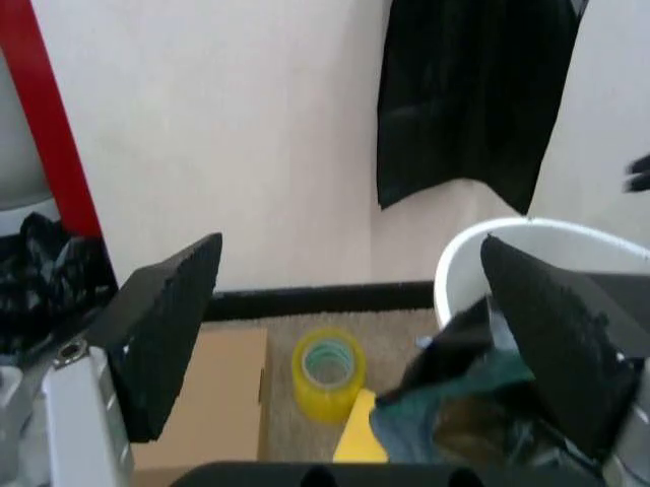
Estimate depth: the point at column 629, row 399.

About 68 mm.

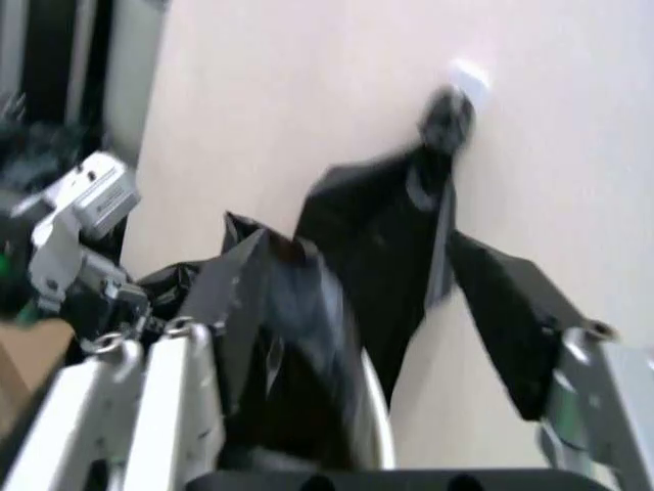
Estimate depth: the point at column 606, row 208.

About 411 mm.

